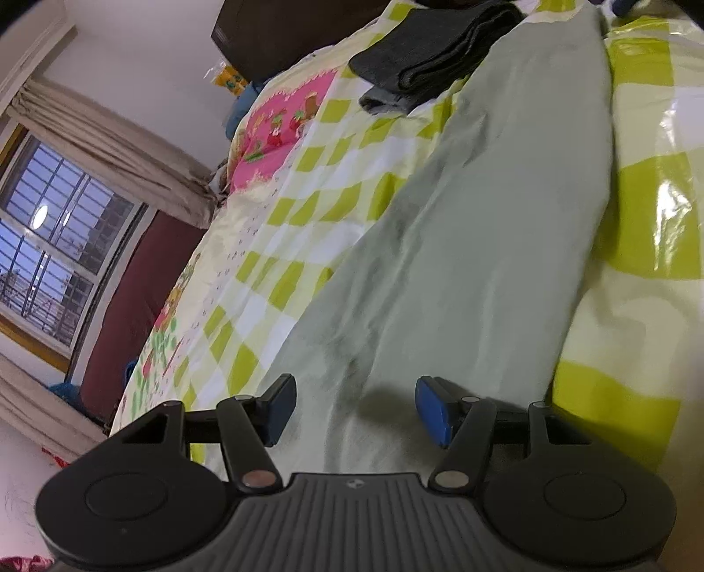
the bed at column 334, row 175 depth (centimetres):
42.3
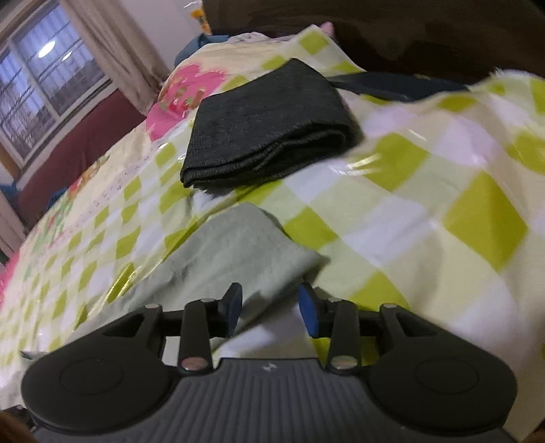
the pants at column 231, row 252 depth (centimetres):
22.1
